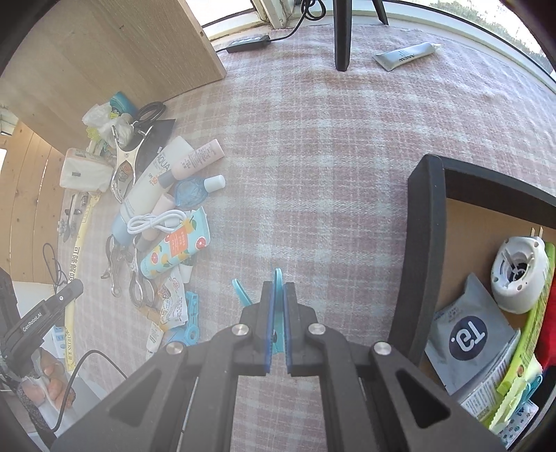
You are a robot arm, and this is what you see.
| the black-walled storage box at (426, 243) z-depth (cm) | 10.6 |
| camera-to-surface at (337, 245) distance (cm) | 16.2 |
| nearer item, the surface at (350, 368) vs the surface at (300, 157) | surface at (350, 368) |
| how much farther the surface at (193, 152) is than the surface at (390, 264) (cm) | 3.7 |
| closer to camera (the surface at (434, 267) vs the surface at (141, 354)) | surface at (434, 267) |
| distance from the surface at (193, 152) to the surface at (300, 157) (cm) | 10.2 |
